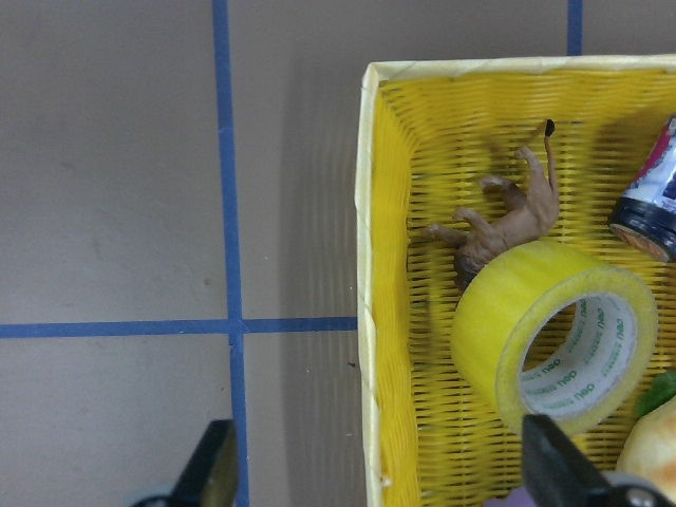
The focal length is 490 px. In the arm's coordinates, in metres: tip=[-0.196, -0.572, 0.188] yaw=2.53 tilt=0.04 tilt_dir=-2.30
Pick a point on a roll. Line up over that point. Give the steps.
Roll: at (593, 370)
Going straight down, the gripper lands at: (361, 346)
Gap right in the picture: about 0.147 m
Gap up in the picture: about -0.025 m
Picture right, in the arm's axes = (cos(yaw), sin(yaw)) = (cos(2.53), sin(2.53)) = (-0.819, 0.574)
Picture up, in the arm's axes = (-sin(yaw), cos(yaw)) = (-0.574, -0.819)
Move = gap right * picture right + gap up * picture up = 0.147 * (-0.819, 0.574) + (-0.025) * (-0.574, -0.819) = (-0.106, 0.105) m
New position = tip + move = (-0.196, -0.572) + (-0.106, 0.105) = (-0.302, -0.467) m
Distance to move = sqrt((-0.106)^2 + 0.105^2) = 0.149 m
Lined up before moving (within 0.02 m)? 0.149 >= 0.02, so no
